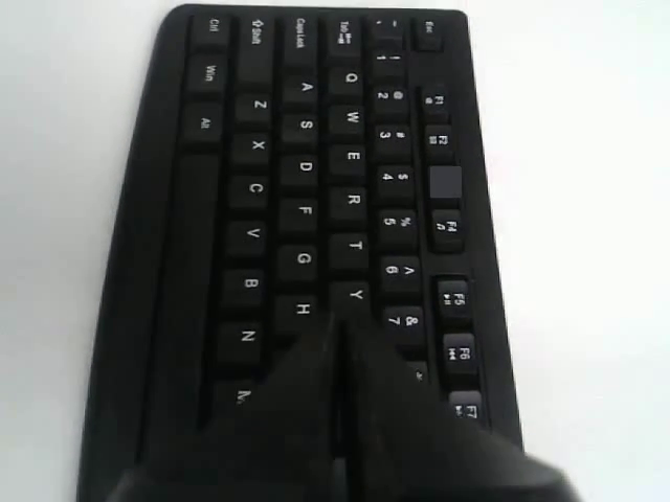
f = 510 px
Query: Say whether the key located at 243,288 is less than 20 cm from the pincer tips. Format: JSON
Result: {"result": true}
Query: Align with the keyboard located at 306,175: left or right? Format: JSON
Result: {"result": "left"}
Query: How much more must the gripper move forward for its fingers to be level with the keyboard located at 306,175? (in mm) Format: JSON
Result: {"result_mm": 94}
